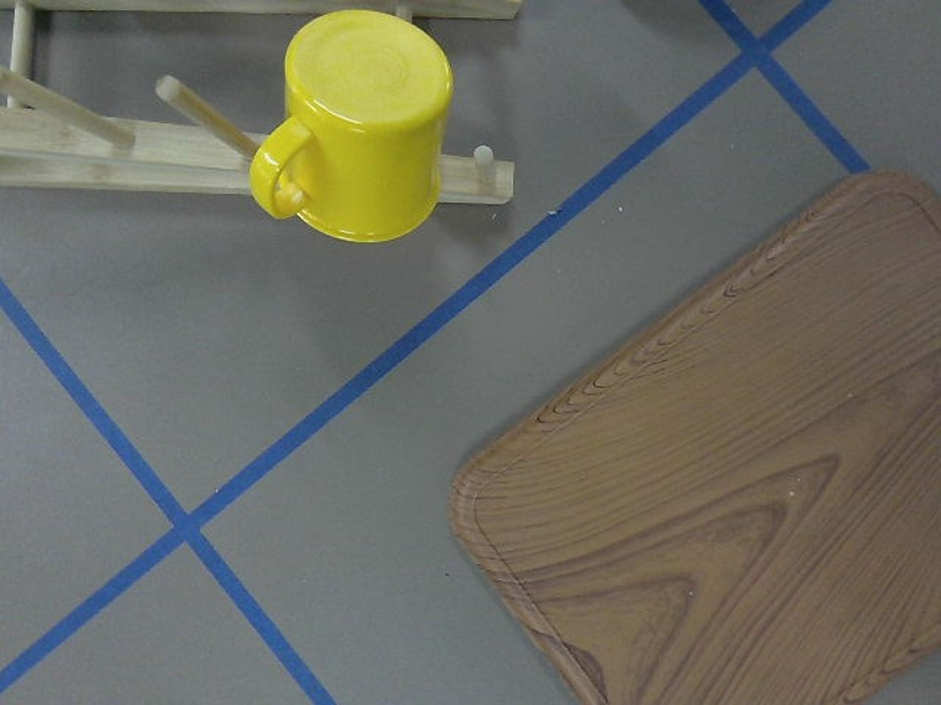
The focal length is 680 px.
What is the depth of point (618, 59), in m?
0.365
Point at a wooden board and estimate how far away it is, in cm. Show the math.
Pixel: (707, 529)
Endpoints: (662, 322), (913, 659)
Size in the image = sqrt((913 - 662)^2 + (659 - 322)^2) = 420 px
Physical size ≈ 21.4 cm
Distance from the camera = focal length * physical size / size in the image = 680 * 21.4 / 420 = 34.6 cm
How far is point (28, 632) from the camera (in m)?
0.378
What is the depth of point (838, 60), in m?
0.359
